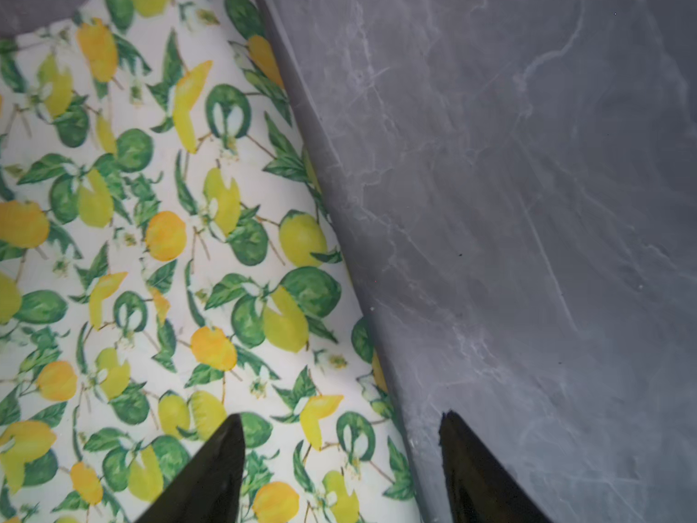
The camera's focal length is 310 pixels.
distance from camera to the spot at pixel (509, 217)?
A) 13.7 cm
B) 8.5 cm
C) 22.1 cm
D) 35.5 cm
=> A
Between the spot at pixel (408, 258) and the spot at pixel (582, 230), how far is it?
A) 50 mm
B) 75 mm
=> B
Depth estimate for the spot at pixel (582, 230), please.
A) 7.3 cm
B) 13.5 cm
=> B
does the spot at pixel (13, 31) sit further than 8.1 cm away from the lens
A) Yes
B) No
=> A
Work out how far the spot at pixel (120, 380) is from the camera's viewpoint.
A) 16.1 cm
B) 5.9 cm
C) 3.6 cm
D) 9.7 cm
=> A
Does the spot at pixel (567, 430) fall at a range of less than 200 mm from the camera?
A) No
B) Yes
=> B
